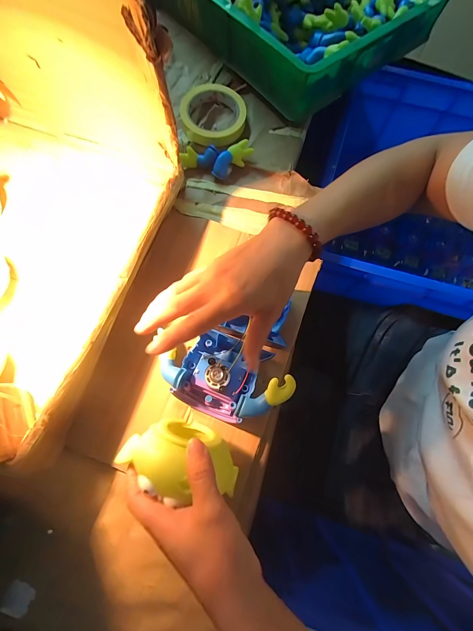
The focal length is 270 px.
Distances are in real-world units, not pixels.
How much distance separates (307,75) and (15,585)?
0.69m

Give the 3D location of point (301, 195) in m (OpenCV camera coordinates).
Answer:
(0.097, -0.177, 0.401)

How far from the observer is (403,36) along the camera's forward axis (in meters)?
0.45

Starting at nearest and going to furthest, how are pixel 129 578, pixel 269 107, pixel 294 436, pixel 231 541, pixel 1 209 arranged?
pixel 231 541 → pixel 129 578 → pixel 1 209 → pixel 269 107 → pixel 294 436

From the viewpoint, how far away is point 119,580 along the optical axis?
0.889 feet

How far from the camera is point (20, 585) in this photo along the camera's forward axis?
10.50 inches

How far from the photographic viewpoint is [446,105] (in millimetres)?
623

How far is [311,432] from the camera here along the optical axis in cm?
52.6

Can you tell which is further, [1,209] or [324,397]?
[324,397]

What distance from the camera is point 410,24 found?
42.9 cm

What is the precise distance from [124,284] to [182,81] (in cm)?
42.2

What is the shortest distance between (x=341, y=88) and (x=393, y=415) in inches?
19.76

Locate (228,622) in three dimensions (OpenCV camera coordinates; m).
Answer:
(-0.005, 0.190, 0.167)

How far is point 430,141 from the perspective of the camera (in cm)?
26.8

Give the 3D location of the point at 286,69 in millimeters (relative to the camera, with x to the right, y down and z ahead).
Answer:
(72, -352, 387)

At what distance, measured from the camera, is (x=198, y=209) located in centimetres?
40.0

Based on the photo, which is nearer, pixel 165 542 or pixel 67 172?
pixel 165 542

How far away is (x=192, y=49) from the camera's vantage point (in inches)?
19.94

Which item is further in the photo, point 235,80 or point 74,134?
point 235,80

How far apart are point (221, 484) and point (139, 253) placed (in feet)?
0.81

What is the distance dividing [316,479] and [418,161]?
50.2cm

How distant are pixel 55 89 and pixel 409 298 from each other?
0.63 meters

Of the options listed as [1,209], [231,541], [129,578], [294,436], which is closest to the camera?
[231,541]
